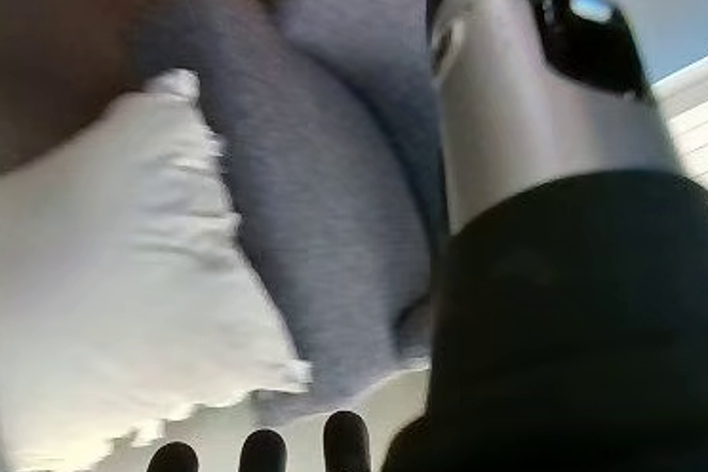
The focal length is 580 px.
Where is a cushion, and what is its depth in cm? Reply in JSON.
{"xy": [99, 278], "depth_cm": 61.7}
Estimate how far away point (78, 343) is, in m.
0.63
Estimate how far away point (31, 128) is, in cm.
92.4
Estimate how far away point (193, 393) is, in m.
0.69
